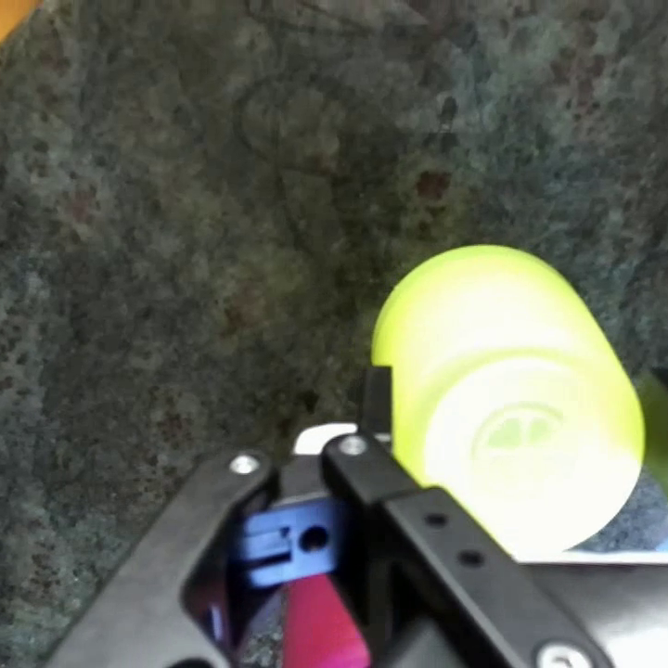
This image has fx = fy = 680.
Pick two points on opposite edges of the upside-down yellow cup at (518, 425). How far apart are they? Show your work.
True size ≈ 9.0 cm
Opposite edges: (418, 266), (589, 537)
Apparent size = √((589 − 418)² + (537 − 266)²) = 320 px
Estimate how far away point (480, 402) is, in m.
0.149
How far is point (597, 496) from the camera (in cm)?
15.6
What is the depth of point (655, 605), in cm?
8.8
